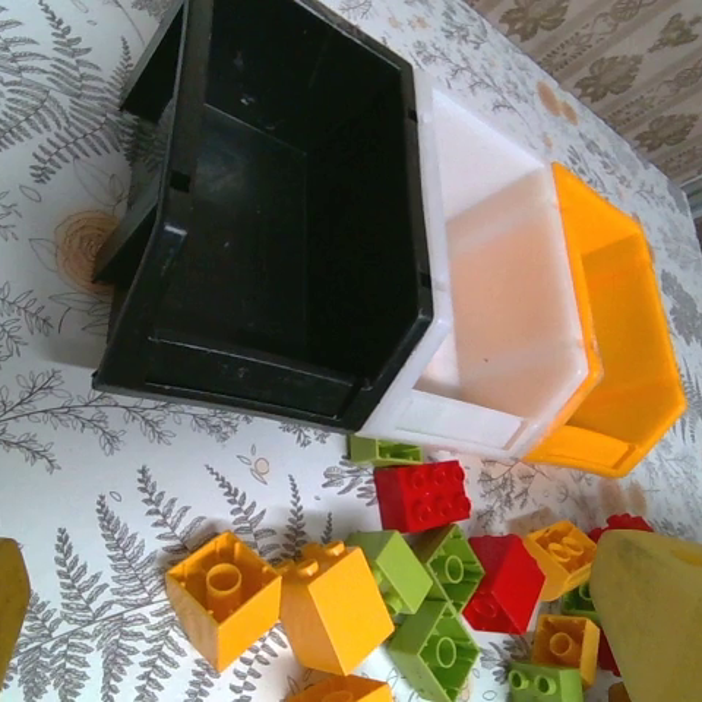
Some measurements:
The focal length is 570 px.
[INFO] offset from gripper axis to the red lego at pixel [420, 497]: Right by 6.0 cm, then down by 11.9 cm
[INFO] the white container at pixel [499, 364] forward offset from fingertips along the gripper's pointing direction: 23.2 cm
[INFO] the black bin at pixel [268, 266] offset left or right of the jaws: Left by 1.7 cm
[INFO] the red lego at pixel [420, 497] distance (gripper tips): 20.6 cm
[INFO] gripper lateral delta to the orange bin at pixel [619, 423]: Right by 22.0 cm
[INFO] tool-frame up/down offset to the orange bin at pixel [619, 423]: Down by 14.3 cm
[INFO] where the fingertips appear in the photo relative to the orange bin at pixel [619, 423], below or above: Below
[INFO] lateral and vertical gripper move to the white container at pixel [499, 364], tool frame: Right by 11.8 cm, then down by 8.3 cm
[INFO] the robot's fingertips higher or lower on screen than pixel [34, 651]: Higher
